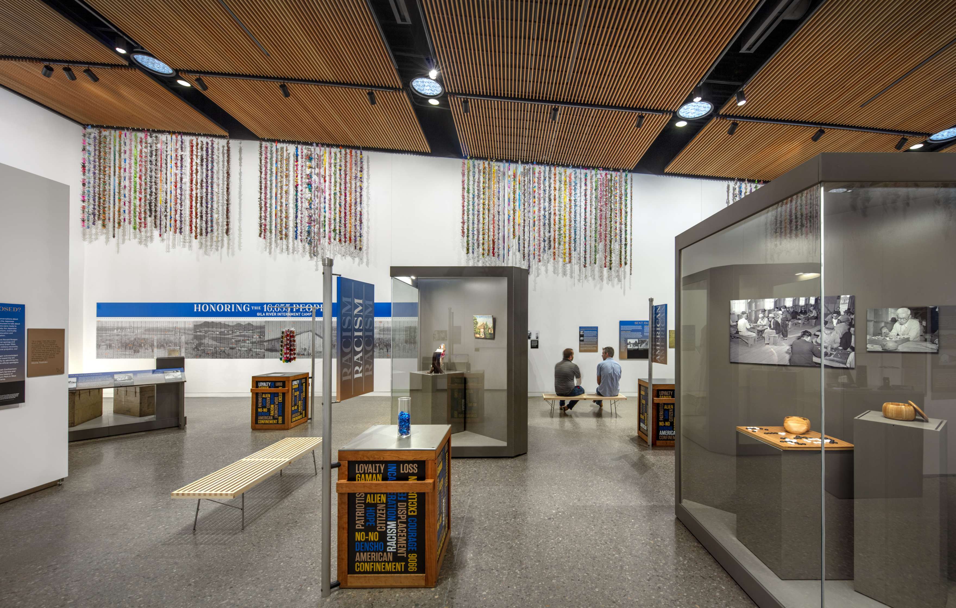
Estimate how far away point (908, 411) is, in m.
2.02
